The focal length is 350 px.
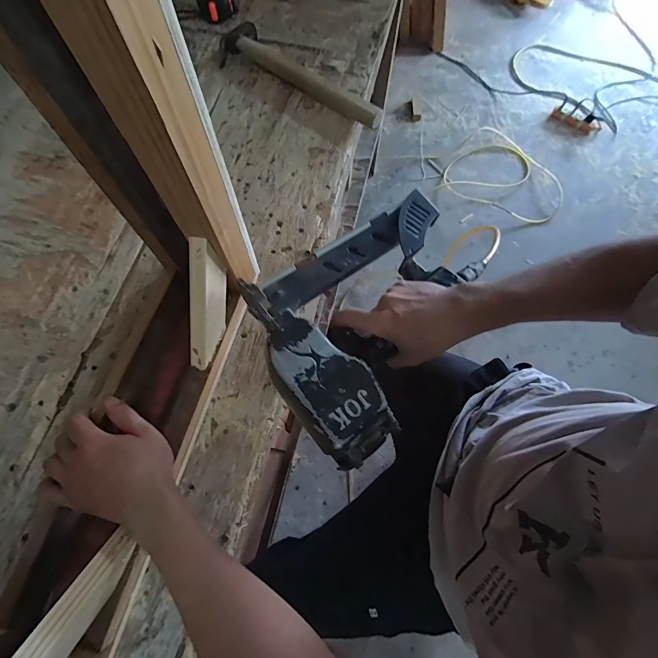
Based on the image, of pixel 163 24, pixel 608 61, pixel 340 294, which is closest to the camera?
pixel 163 24

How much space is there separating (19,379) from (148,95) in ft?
1.35

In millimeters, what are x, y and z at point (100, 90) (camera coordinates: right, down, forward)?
(-142, -148, 217)

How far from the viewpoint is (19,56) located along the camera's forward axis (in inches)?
8.28

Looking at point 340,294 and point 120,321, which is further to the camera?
point 340,294

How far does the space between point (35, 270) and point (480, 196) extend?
1.49m

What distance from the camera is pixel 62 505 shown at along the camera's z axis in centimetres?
33.2

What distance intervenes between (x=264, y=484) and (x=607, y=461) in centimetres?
62.7

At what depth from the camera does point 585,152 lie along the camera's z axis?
1559 mm

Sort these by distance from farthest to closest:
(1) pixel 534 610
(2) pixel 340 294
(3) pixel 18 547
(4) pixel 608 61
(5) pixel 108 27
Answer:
(4) pixel 608 61
(2) pixel 340 294
(3) pixel 18 547
(1) pixel 534 610
(5) pixel 108 27

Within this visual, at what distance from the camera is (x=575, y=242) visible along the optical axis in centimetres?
144.2

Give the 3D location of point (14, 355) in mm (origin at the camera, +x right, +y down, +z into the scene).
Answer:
(-402, 34, 447)

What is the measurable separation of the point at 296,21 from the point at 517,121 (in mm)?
1380

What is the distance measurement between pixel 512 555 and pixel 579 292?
25.9 cm

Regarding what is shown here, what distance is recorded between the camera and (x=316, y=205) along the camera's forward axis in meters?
0.54

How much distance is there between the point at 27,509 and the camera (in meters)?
0.39

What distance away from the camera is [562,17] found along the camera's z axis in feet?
6.27

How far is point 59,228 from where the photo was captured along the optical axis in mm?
520

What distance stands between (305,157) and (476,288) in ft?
1.25

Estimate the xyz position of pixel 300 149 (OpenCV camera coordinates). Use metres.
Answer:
(-0.047, -0.297, 0.578)

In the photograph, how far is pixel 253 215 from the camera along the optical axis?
532 millimetres

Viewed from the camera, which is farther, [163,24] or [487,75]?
[487,75]

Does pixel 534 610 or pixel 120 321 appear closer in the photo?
pixel 534 610
